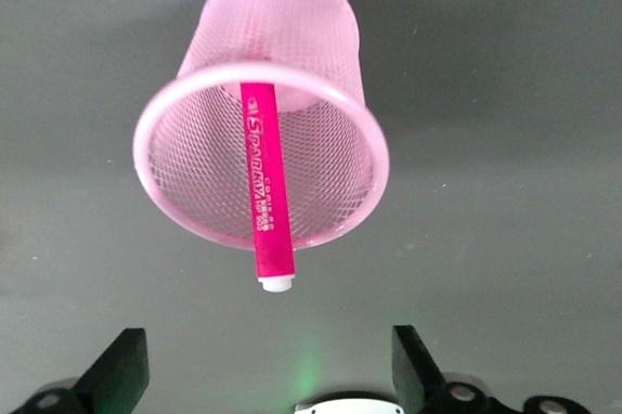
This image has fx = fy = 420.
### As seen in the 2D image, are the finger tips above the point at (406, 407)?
yes

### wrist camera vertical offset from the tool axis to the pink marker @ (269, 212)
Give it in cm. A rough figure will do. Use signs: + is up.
6

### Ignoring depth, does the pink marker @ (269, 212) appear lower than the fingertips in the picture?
no

